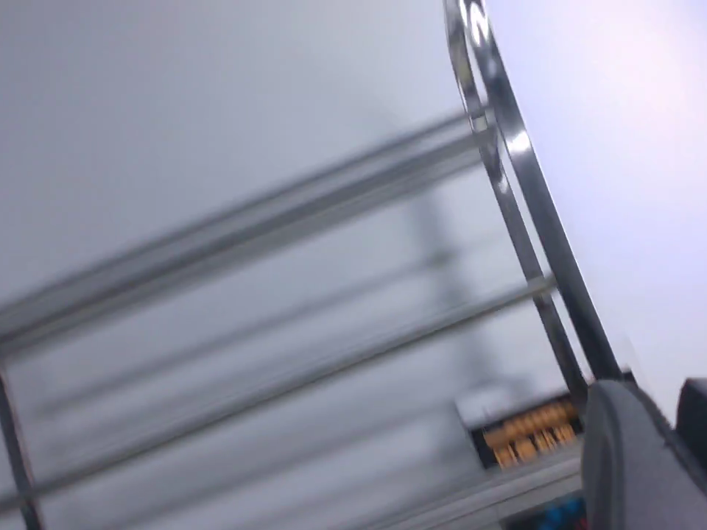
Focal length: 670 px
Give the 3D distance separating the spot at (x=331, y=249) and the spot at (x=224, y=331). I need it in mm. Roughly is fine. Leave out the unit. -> 178
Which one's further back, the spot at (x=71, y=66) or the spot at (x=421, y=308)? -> spot at (x=71, y=66)
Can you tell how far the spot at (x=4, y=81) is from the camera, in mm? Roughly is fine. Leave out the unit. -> 1038
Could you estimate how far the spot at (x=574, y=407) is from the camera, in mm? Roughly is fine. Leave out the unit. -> 745
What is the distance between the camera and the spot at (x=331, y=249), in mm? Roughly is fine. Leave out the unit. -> 880
